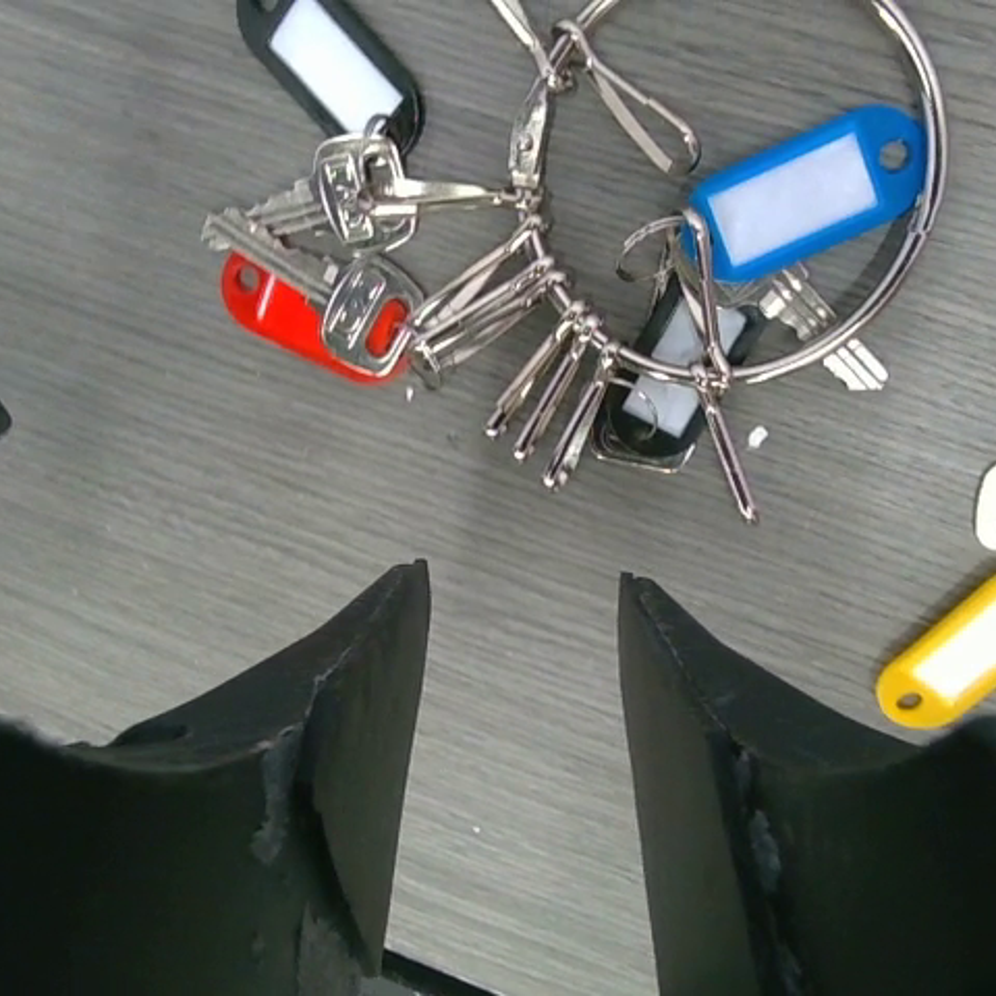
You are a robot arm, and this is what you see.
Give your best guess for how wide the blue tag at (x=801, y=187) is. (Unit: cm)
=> 2.2
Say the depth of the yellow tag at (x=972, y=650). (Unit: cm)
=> 17.8
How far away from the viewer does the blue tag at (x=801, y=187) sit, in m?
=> 0.156
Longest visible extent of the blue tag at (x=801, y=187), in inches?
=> 1.7
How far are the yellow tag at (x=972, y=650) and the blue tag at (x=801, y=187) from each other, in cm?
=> 10.6
